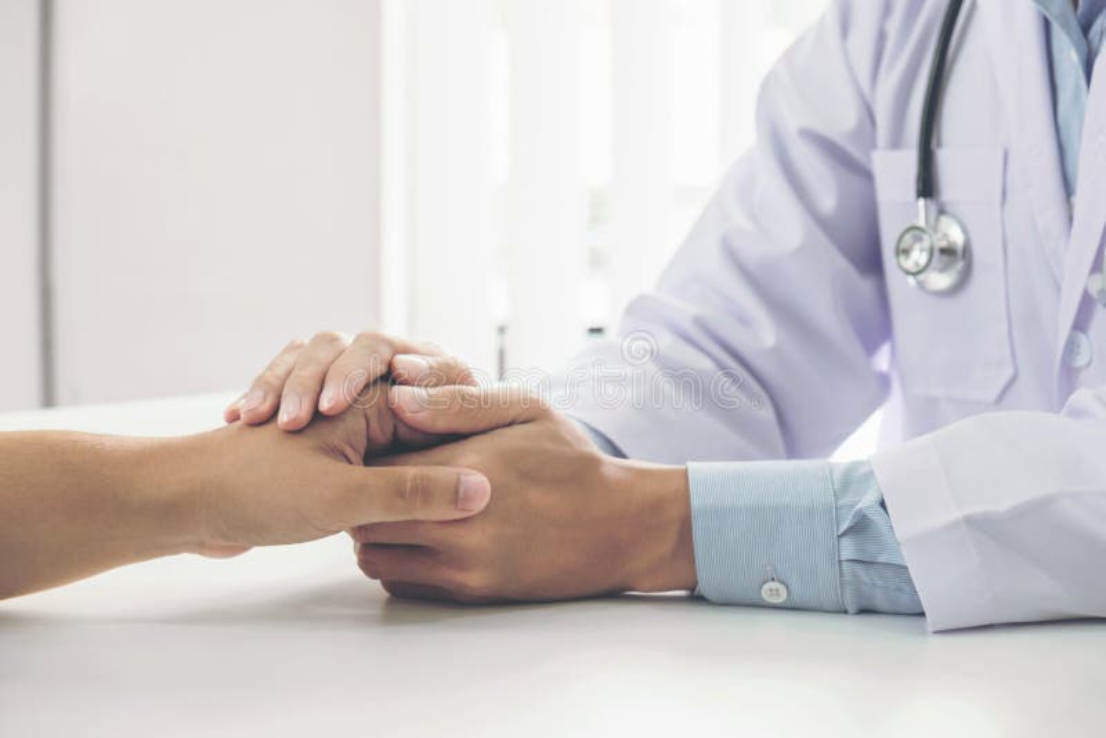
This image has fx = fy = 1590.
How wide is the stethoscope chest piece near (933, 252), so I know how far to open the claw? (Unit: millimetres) 44 millimetres
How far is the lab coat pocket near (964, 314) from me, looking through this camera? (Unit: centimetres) 94.6 centimetres
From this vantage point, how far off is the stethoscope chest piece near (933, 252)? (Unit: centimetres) 93.6 centimetres
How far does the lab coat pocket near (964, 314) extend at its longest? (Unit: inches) 5.9 inches
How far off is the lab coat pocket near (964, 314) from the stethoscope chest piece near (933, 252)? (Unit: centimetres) 4.3 centimetres
